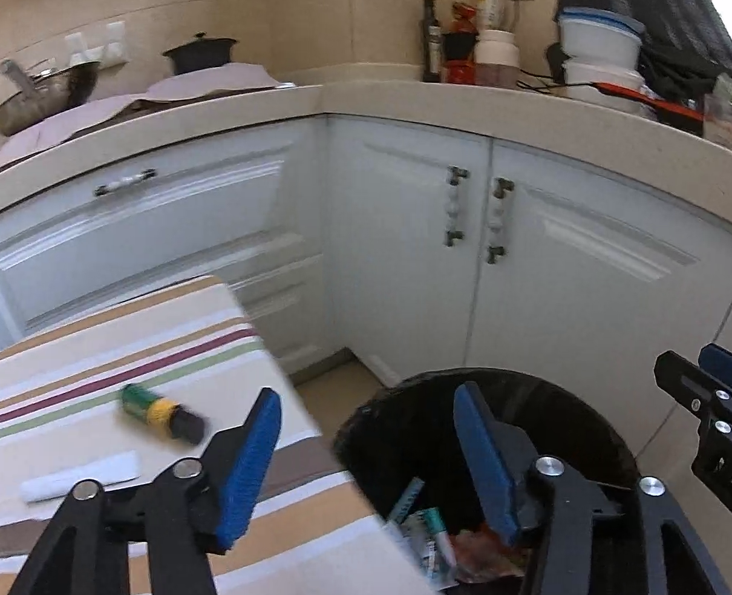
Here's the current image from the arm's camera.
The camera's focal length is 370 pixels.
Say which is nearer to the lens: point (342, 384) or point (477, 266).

point (477, 266)

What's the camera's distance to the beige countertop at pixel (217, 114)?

55.9 centimeters

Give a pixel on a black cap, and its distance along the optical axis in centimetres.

(189, 425), 19.6 centimeters

